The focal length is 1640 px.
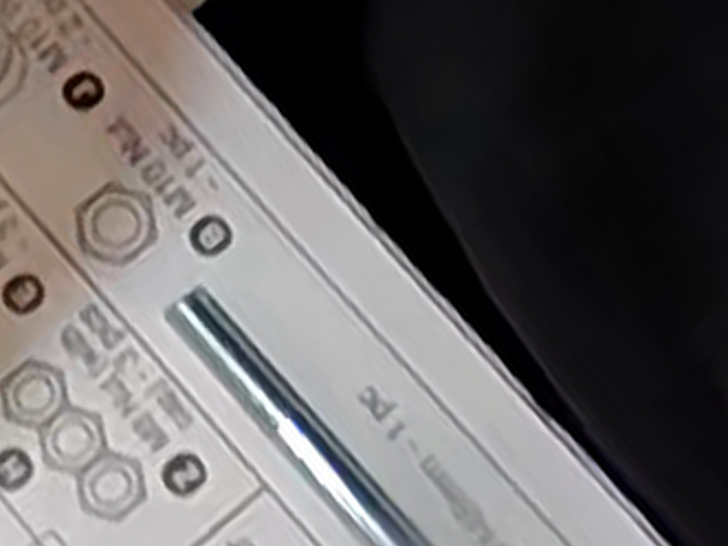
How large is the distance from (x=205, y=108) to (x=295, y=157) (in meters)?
0.023

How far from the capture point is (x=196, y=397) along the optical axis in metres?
0.348

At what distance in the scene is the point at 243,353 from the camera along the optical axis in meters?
0.349

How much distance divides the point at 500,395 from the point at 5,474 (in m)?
0.107

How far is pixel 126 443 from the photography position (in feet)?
1.129

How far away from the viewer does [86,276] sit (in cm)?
35.3

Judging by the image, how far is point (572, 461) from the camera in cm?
34.9

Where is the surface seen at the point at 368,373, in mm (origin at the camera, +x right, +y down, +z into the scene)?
(1, 21, 351)

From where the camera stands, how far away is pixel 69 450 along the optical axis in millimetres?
343

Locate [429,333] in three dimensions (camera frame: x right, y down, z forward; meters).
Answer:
(0.014, 0.013, 0.356)

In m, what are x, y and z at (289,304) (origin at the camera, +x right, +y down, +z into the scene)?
(-0.016, 0.007, 0.354)

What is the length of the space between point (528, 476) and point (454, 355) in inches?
1.20

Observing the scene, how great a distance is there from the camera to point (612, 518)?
34.4 centimetres

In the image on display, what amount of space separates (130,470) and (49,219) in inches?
2.29

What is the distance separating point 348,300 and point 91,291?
5.6 cm

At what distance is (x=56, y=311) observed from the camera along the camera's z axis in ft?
1.150

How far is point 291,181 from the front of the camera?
36.4cm

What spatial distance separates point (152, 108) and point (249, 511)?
3.62 inches
